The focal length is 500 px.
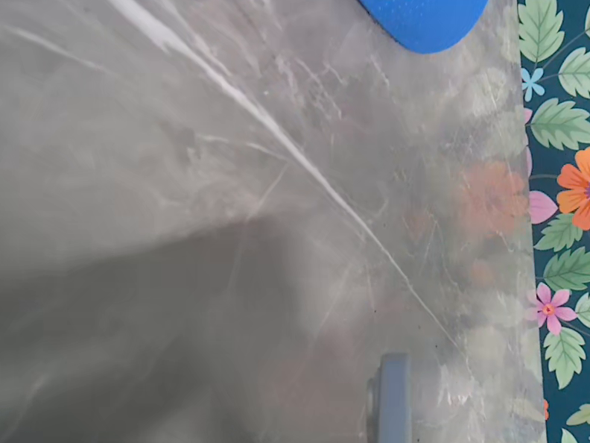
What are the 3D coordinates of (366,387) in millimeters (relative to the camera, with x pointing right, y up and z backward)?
(29, -64, -196)

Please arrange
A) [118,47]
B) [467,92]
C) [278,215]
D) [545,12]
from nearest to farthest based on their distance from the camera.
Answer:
[118,47] → [278,215] → [467,92] → [545,12]

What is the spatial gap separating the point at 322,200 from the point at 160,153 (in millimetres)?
67

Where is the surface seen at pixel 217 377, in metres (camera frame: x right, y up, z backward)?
(-0.020, -0.039, -0.136)

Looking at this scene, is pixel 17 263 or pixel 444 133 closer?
pixel 17 263

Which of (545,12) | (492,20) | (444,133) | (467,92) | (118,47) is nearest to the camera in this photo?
(118,47)

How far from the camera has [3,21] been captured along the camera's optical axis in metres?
0.106

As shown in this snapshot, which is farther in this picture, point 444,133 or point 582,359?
point 582,359

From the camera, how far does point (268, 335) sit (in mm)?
153

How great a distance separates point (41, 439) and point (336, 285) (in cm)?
10.6

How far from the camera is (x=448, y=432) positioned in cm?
26.8

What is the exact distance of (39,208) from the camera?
107 mm

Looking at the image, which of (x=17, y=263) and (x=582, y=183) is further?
(x=582, y=183)

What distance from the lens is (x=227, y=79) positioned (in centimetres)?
15.0

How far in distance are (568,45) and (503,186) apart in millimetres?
215

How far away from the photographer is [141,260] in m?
0.122

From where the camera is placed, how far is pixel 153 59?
0.131m

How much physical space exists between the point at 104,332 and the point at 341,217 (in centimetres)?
10.0

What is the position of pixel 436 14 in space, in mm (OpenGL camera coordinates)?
(70, 93, -248)

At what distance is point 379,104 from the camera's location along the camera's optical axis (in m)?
0.224

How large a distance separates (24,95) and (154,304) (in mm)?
46

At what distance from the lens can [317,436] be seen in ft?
0.549

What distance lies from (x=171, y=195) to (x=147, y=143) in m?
0.012
